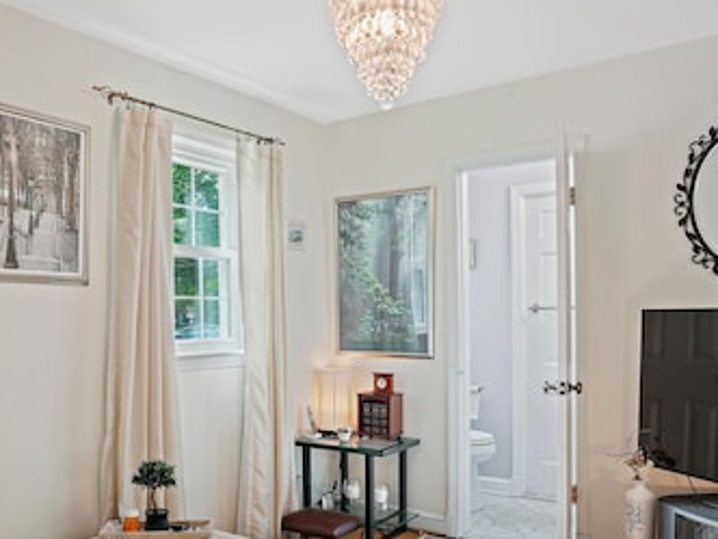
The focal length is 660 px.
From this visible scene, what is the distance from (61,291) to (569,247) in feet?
7.70

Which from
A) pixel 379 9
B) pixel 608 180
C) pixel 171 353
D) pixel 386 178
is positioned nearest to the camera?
pixel 379 9

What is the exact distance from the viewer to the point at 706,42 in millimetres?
3435

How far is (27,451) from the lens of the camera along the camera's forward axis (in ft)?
8.44

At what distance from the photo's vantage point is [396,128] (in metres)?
4.32

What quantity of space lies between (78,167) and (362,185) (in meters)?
2.01

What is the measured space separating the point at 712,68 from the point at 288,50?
6.64ft

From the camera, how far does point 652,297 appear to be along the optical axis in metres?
3.49

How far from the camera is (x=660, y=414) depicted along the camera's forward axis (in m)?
3.21

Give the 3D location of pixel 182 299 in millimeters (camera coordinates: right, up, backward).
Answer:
(-957, -167, -3463)

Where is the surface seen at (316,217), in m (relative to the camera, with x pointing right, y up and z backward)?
(-0.30, 0.34, -4.44)

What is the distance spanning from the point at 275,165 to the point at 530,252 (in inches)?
88.6

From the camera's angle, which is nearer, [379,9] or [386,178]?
[379,9]

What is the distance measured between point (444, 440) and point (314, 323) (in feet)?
3.62

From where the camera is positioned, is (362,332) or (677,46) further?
(362,332)

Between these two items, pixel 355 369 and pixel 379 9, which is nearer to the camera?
pixel 379 9

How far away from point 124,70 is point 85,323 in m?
1.23

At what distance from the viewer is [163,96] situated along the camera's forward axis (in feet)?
10.9

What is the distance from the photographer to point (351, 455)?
4.24 m

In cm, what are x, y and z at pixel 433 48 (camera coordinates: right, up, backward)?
(35, 108, -342)

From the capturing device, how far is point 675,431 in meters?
3.14

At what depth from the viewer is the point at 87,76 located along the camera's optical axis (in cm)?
296

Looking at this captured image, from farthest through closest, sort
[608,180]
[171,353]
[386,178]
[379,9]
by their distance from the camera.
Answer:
[386,178] → [608,180] → [171,353] → [379,9]
